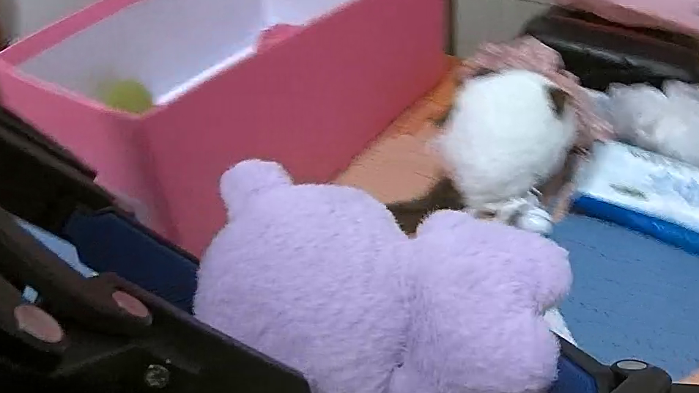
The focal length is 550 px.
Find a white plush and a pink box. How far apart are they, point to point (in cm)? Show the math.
White plush: pixel (506, 137), depth ≈ 29.3 cm
Pink box: pixel (302, 97), depth ≈ 30.0 cm
Offset in the image plane ≈ 11.5 cm
Depth offset = 30.0 - 29.3 = 0.7 cm
Straight-line distance = √(offset in the image plane² + depth offset²) = √(11.5² + 0.7²) = 11.5 cm
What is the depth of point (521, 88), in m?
0.295
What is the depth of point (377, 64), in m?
0.355
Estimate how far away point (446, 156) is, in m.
0.320
